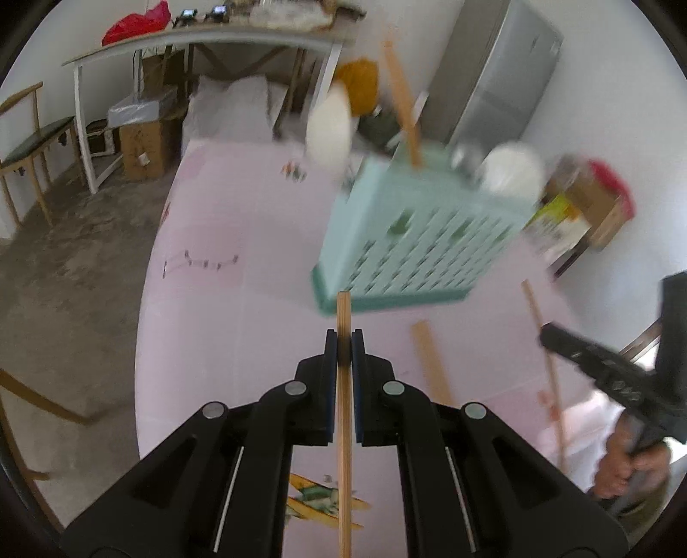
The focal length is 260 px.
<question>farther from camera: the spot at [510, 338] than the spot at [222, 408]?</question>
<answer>yep</answer>
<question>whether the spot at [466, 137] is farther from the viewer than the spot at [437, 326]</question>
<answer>yep</answer>
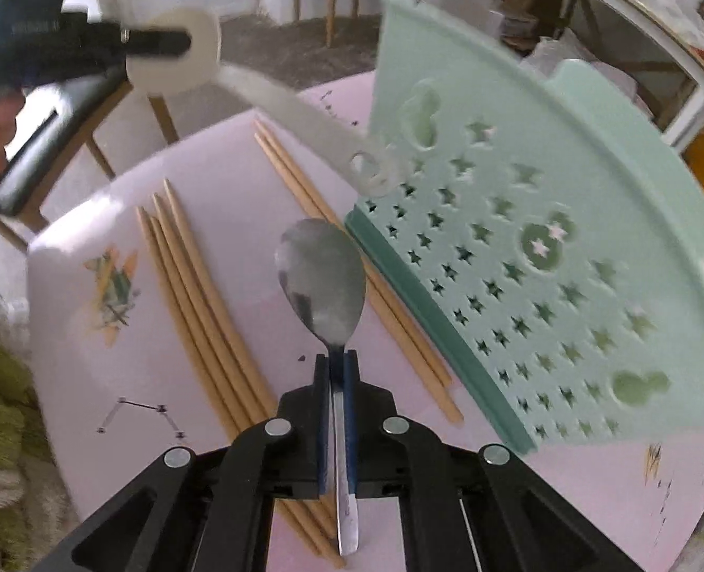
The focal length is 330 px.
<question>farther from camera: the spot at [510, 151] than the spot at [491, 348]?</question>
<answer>nope</answer>
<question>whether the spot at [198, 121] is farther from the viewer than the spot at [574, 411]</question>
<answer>yep</answer>
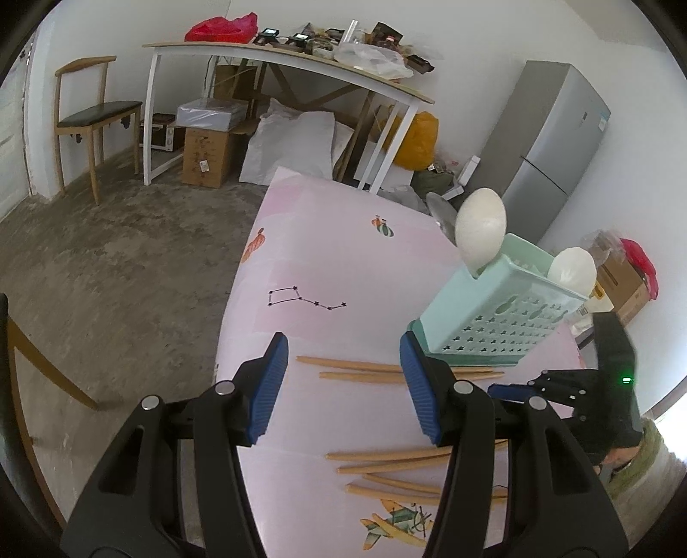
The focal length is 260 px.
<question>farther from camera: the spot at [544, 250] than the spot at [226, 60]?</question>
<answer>yep</answer>
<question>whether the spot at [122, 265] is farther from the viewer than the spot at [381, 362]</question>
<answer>yep</answer>
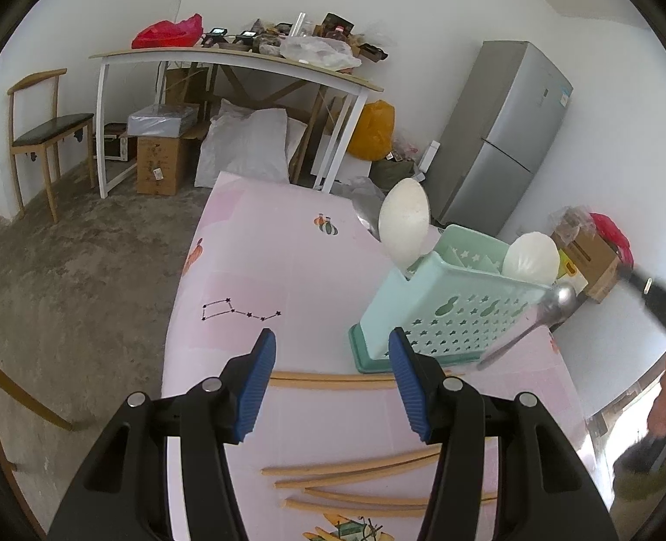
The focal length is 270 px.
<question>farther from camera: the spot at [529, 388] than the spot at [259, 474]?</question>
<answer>yep</answer>
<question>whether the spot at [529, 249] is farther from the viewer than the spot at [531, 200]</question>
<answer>nope</answer>
